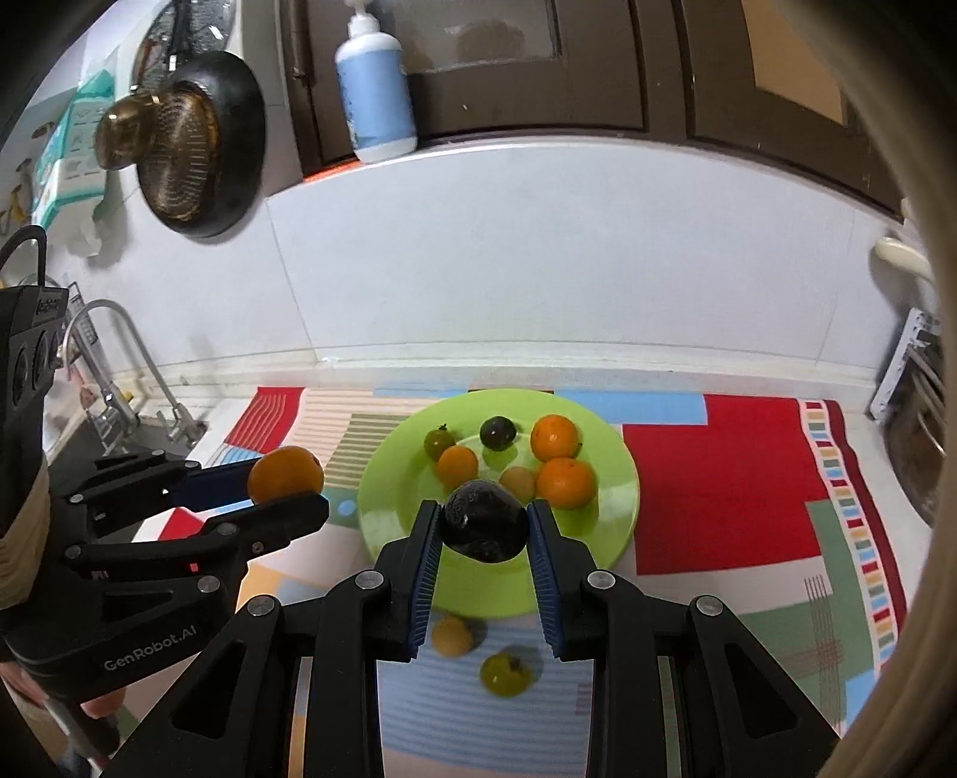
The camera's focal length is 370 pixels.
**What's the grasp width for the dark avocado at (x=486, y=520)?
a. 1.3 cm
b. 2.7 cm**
b

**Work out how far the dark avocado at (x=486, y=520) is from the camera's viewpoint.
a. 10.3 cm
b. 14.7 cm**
a

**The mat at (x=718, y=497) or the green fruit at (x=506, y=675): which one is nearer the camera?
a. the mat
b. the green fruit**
b

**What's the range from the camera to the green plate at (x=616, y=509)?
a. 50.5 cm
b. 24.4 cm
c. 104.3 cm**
b

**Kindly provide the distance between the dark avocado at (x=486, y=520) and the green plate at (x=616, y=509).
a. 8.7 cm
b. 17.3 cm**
b

